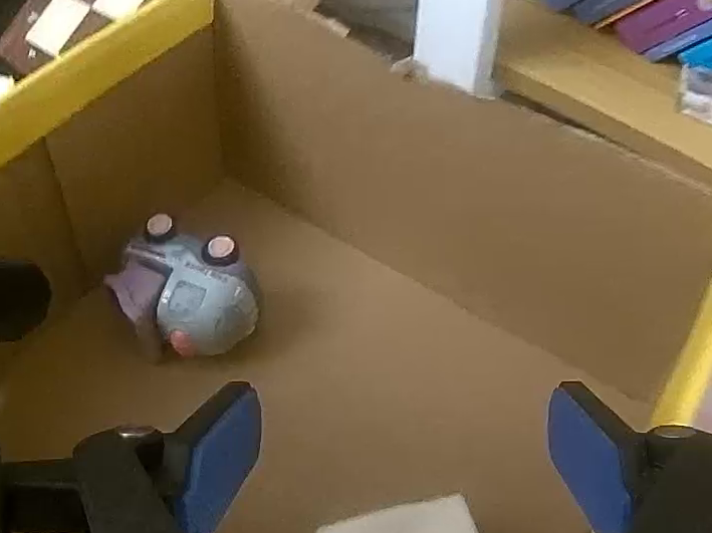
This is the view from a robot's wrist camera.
Point to a cardboard box, then give the depth in centimeters. 466,192, 28.2 centimetres
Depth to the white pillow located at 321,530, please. This photo doesn't show any white pillow.
Where in the image do you see the toy, and how far from the camera (in centimeters)? 189,294, 27.4 centimetres
